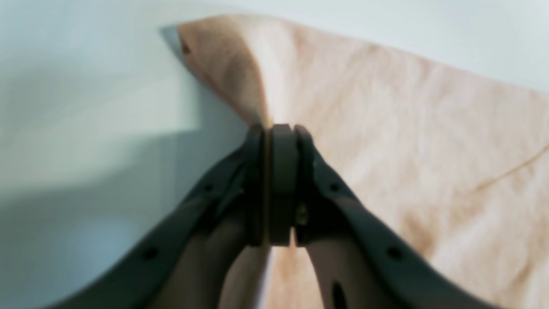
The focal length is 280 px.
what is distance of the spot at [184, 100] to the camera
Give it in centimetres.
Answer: 11.9
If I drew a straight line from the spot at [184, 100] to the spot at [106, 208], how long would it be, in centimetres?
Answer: 5.2
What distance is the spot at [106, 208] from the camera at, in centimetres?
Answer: 10.6
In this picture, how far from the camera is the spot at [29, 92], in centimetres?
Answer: 10.5
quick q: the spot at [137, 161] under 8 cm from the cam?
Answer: No
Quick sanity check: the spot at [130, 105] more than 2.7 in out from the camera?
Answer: Yes
